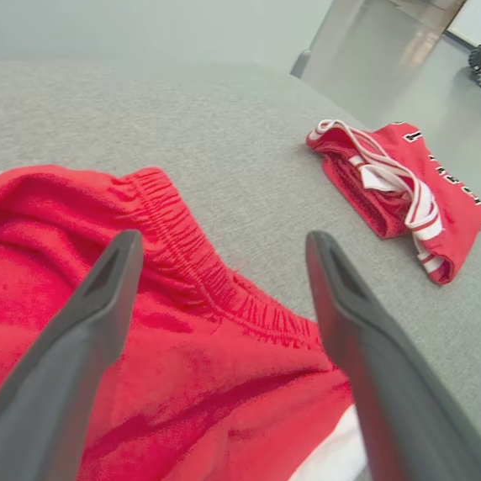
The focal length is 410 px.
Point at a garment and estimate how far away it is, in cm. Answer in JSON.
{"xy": [402, 191], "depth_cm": 34.7}
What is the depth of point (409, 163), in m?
0.41
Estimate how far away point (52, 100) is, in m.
0.31
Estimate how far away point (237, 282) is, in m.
0.20
